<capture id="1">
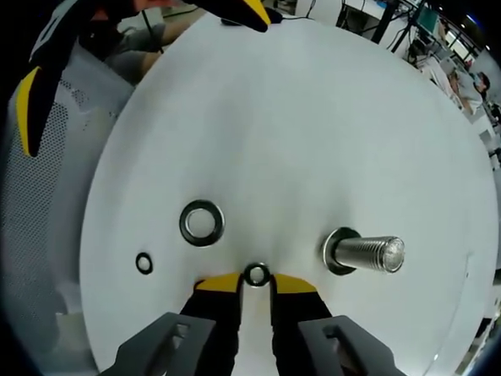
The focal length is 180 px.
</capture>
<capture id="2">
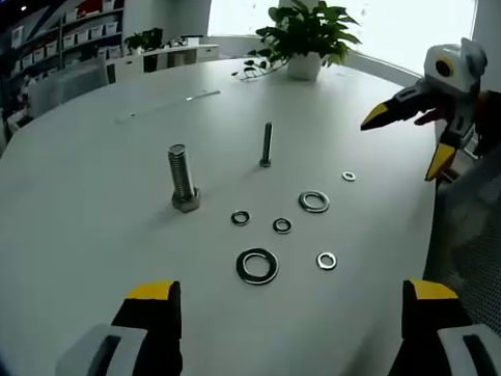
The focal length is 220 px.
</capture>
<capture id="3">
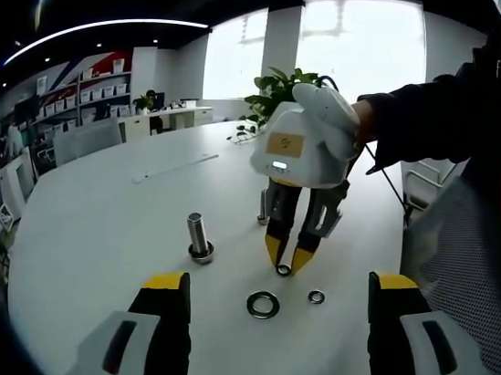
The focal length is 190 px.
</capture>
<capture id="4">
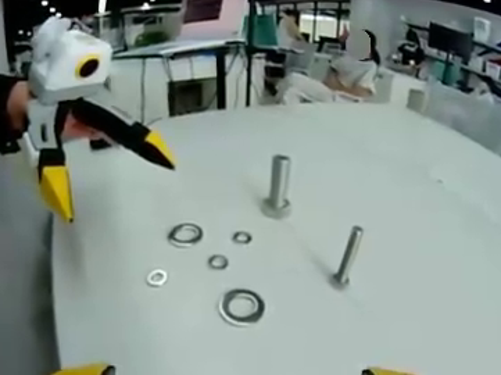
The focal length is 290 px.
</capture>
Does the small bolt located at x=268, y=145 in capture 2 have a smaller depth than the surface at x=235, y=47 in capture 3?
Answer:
Yes.
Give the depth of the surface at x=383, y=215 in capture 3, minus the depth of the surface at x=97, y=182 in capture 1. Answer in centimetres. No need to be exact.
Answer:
20 cm.
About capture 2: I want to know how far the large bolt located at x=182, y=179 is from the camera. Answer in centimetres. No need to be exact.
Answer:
Approximately 21 cm.
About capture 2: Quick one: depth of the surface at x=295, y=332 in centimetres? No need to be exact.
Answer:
Approximately 13 cm.
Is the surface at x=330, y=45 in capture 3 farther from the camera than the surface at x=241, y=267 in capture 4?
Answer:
Yes.
